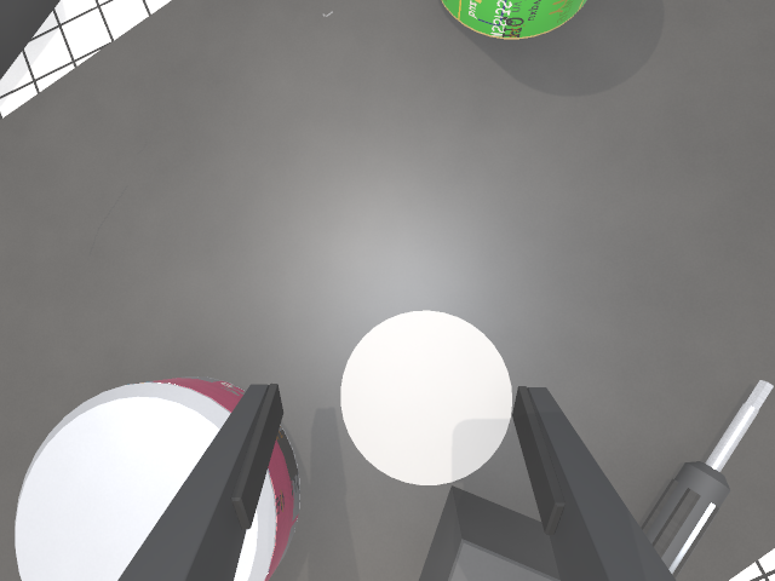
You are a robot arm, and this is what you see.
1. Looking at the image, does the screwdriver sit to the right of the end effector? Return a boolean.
True
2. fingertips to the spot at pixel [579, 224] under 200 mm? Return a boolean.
True
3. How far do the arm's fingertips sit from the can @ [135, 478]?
85 mm.
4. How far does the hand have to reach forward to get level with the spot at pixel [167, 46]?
129 mm.
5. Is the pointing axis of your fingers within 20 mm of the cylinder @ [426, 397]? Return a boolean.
True
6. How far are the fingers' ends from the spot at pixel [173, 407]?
70 mm.
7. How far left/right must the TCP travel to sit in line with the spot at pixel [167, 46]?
Left 101 mm.
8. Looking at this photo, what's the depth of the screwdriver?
140 mm.
